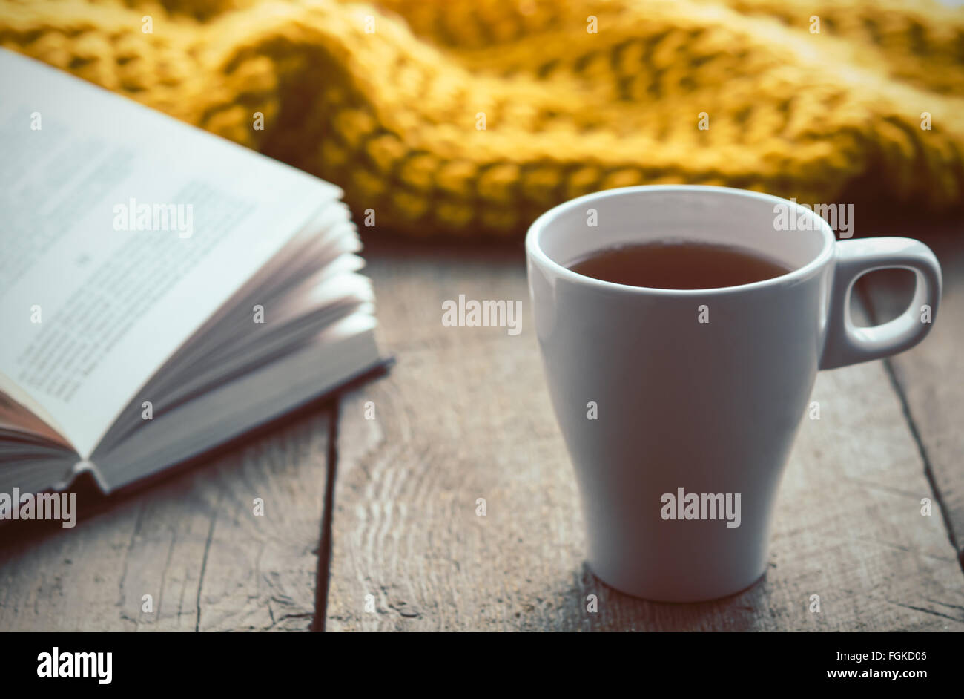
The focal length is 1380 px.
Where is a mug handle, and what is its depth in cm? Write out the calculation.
Pixel: (893, 331)
Edge pixels: (833, 368), (913, 239)
Span in pixels = sqrt((913 - 833)^2 + (368 - 239)^2) = 152 px
Real span: about 4.5 cm
Distance = focal length * real span / span in pixels = 1380 * 4.5 / 152 = 40.9 cm
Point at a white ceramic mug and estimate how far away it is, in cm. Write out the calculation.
Pixel: (696, 373)
Edge pixels: (621, 587), (762, 194)
Span in pixels = sqrt((762 - 621)^2 + (587 - 194)^2) = 418 px
Real span: about 12.1 cm
Distance = focal length * real span / span in pixels = 1380 * 12.1 / 418 = 39.9 cm
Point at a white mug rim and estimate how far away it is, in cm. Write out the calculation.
Pixel: (649, 291)
Edge pixels: (526, 239), (835, 242)
Span in pixels = sqrt((835 - 526)^2 + (242 - 239)^2) = 309 px
Real span: about 8.8 cm
Distance = focal length * real span / span in pixels = 1380 * 8.8 / 309 = 39.3 cm
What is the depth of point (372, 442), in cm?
51.3
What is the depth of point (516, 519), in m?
0.47
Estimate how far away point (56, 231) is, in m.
0.52
